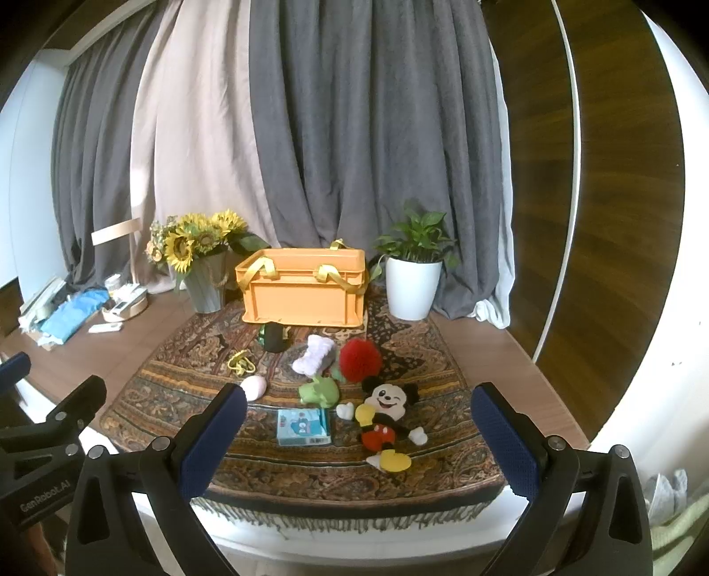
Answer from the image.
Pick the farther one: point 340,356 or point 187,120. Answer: Probably point 187,120.
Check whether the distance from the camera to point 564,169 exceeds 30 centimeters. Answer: Yes
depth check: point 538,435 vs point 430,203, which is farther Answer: Point 430,203 is the farther one.
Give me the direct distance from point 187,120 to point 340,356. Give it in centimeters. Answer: Just about 80.2 centimeters.
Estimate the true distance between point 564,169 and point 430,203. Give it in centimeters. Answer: Roughly 34.8 centimeters.
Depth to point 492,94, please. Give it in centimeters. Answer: Approximately 47.6 centimeters.
